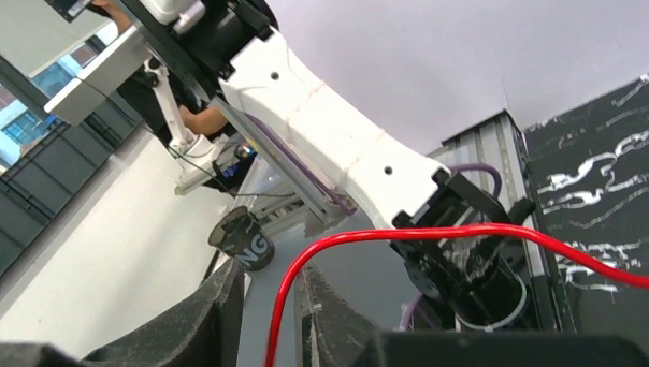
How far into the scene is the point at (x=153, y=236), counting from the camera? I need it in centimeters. 237.4 cm
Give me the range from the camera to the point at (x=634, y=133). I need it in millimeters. 492 mm
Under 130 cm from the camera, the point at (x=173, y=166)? No
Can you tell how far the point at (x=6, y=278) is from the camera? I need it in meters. 1.817 m
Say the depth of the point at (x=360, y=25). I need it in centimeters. 60.4 cm
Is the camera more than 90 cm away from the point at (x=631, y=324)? No
